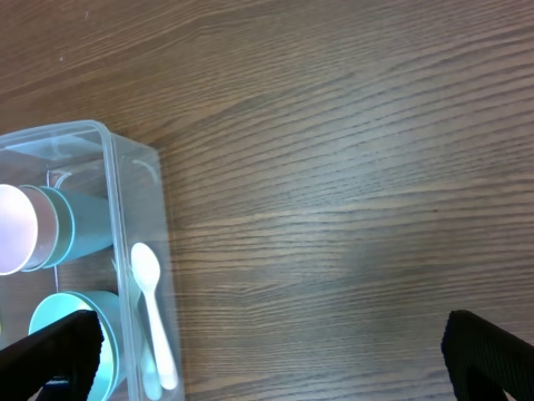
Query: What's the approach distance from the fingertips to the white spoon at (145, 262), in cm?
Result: 24.5 cm
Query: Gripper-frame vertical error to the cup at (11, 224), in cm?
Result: 7.1 cm down
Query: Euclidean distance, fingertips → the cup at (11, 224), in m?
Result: 0.292 m
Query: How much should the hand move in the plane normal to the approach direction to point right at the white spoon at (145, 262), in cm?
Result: 13.0 cm left and 14.7 cm down
